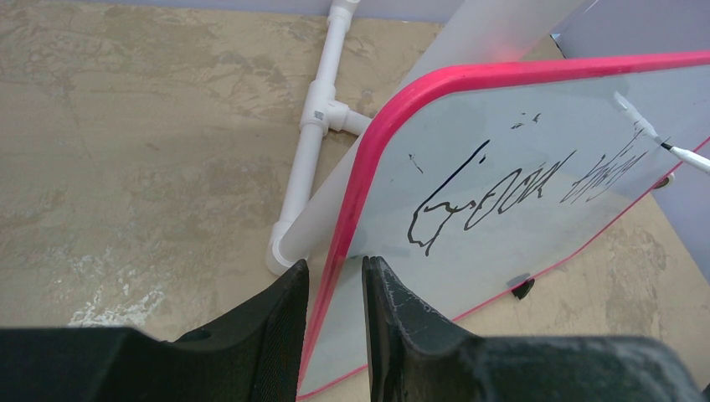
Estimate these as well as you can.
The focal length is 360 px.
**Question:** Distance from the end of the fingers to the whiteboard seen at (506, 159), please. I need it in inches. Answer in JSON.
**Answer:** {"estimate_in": 3.2}

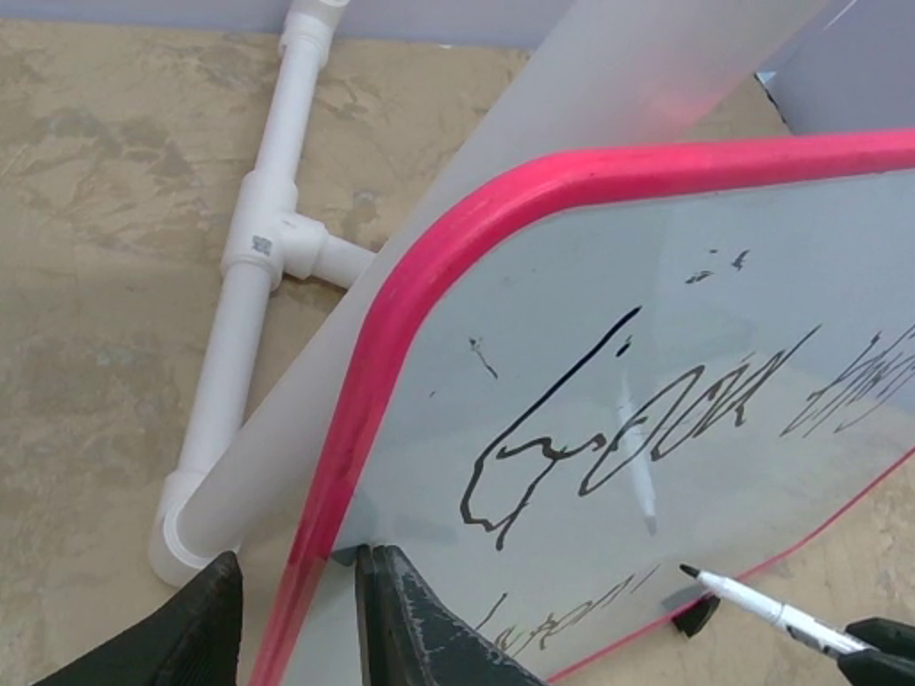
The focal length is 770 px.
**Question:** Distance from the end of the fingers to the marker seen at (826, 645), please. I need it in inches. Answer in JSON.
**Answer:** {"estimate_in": 8.5}

